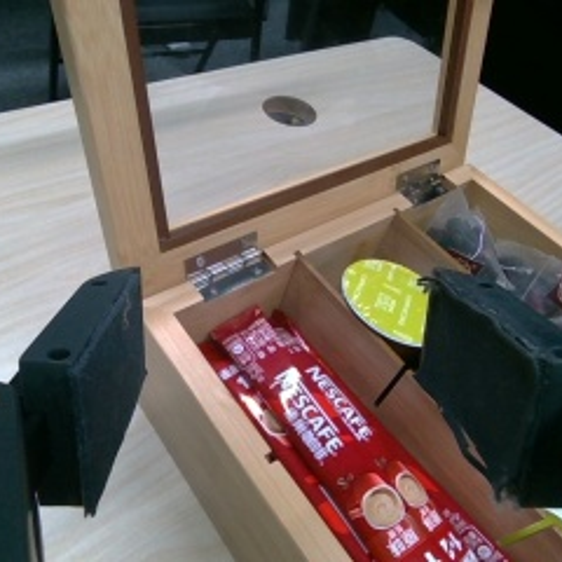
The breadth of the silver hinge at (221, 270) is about 19mm.
